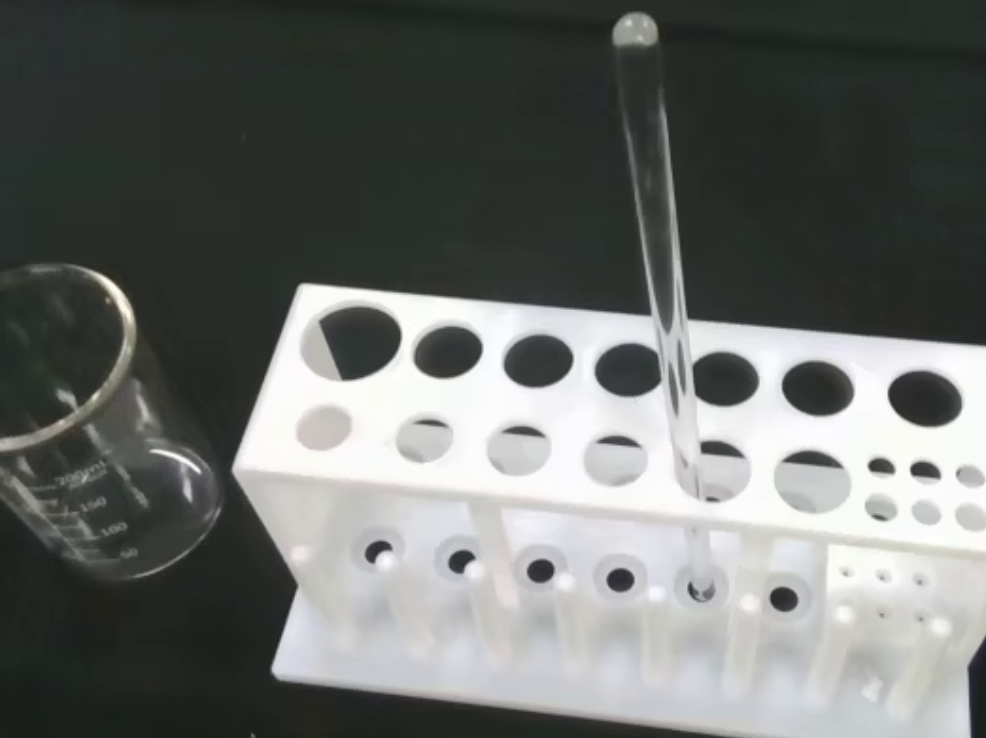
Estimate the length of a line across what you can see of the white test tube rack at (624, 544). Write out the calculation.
Actual size ≈ 13.0 cm
Opposite edges: (612, 718), (649, 324)
Size in the image = sqrt((649 - 612)^2 + (718 - 324)^2) = 396 px
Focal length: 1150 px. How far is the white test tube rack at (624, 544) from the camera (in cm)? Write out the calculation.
Distance = focal length * actual size / size in the image = 1150 * 13.0 / 396 = 37.8 cm
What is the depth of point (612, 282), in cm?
48.1
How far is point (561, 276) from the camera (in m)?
0.483
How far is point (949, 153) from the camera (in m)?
0.518
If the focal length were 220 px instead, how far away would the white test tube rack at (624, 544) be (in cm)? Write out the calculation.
Distance = focal length * actual size / size in the image = 220 * 13.0 / 396 = 7.2 cm
